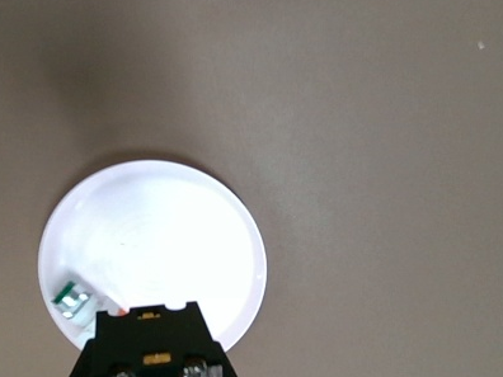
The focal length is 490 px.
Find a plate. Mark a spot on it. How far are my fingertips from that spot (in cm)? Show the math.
Where the fingertips would meet: at (156, 364), depth ~ 16.4 cm
Plate: at (144, 234), depth ~ 40.8 cm
Ahead = object depth - fingertip depth = 40.8 - 16.4 = 24.4 cm
Right of the fingertips ~ -2.6 cm
Down from the fingertips ~ -2.0 cm
Straight-line distance = sqrt(ahead**2 + right**2 + down**2) = sqrt(24.4**2 + (-2.6)**2 + (-2.0)**2) = 24.6 cm
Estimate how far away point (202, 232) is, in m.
0.41
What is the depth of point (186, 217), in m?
0.40
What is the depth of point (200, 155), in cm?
39.8
